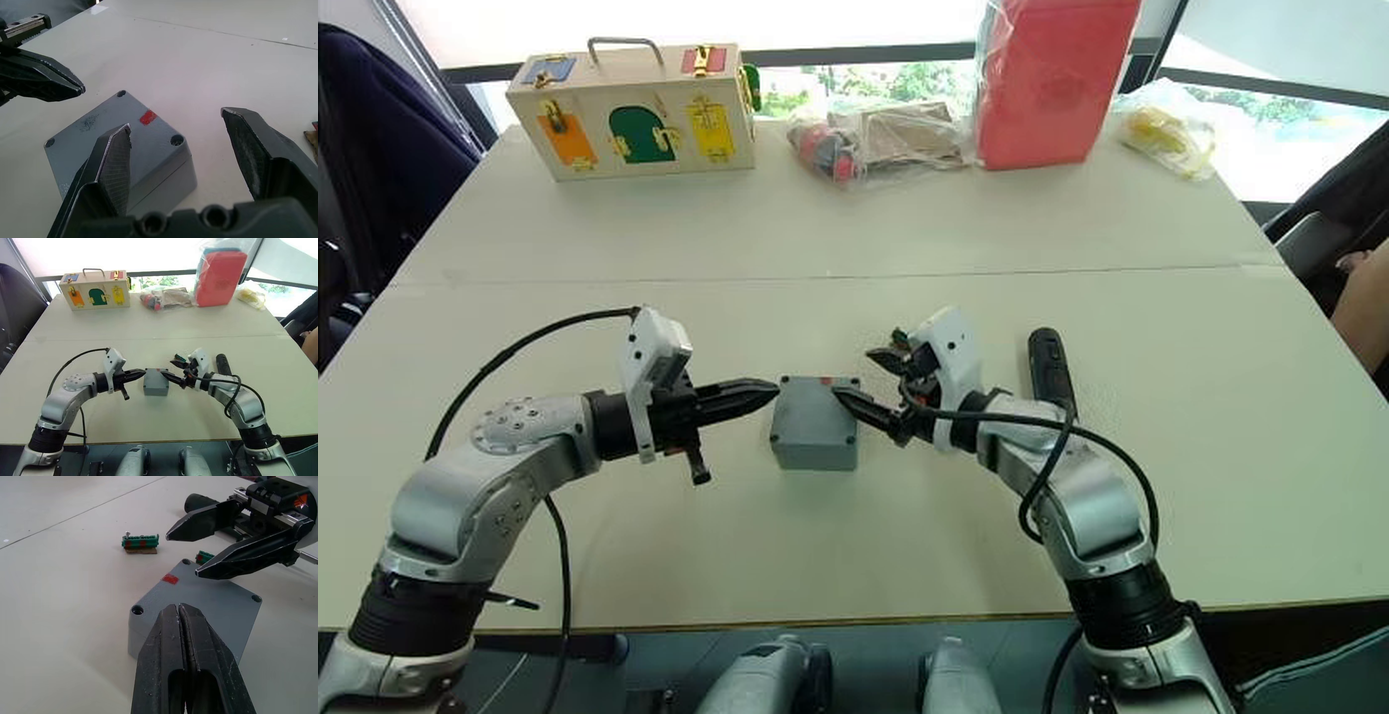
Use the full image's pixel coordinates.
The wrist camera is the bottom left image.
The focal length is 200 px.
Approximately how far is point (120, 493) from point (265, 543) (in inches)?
12.77

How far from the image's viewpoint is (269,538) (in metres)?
0.141

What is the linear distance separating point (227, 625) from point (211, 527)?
9.9 centimetres

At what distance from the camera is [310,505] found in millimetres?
146

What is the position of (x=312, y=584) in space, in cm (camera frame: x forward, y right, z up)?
(28.0, 22.2, 1.4)

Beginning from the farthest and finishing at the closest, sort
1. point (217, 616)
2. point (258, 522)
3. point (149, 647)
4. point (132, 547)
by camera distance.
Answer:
point (132, 547), point (258, 522), point (217, 616), point (149, 647)

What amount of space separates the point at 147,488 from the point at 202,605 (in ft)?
1.202

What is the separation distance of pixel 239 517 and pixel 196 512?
4.2cm

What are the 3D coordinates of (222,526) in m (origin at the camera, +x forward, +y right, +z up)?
(0.187, 0.061, 0.065)

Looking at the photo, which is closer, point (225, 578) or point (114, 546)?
point (225, 578)

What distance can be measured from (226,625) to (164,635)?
0.078 m

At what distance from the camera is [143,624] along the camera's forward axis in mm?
128

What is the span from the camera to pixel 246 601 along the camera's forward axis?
0.146m

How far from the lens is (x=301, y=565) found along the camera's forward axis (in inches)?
12.11

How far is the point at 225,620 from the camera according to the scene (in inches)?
5.27

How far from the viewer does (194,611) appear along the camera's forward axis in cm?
8.2

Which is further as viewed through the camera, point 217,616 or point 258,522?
point 258,522

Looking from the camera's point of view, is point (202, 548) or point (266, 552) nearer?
point (266, 552)

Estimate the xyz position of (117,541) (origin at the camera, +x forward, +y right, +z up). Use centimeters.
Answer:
(27.0, -5.8, 7.3)

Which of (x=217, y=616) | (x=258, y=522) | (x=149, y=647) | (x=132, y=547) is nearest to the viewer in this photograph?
(x=149, y=647)

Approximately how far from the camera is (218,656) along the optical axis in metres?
0.062

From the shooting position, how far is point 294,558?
0.502ft
